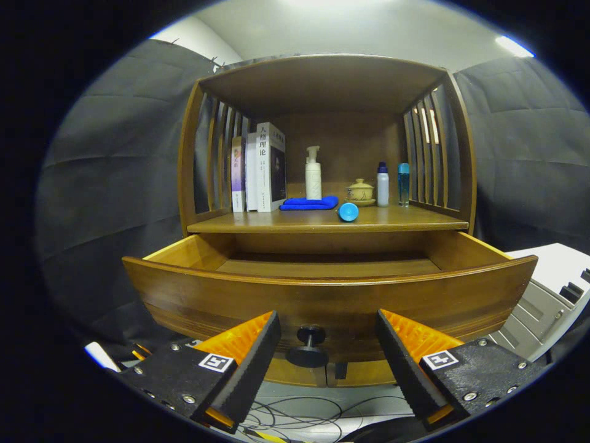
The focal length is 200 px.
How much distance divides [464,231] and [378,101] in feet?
1.56

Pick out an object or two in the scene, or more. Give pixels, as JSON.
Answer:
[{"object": "knob", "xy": [308, 347]}]

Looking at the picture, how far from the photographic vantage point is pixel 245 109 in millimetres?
536

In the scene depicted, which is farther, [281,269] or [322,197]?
[322,197]

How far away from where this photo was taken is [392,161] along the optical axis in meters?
0.58

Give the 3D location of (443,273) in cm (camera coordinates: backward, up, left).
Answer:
(-12.1, -4.6, -11.4)

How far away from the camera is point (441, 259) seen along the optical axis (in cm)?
32.0

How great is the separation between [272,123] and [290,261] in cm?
53.6

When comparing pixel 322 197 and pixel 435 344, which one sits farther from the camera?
pixel 322 197

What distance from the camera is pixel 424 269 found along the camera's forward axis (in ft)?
1.11

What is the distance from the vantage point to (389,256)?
42.5 cm

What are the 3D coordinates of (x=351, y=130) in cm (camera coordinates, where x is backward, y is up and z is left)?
(-58.7, 35.2, -17.6)

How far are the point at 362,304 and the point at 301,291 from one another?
1.90 inches

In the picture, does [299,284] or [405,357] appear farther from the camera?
[299,284]

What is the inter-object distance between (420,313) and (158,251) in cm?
35.0

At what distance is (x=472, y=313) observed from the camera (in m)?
0.12

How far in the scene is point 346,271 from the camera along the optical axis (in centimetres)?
37.8

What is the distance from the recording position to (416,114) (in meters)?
0.41
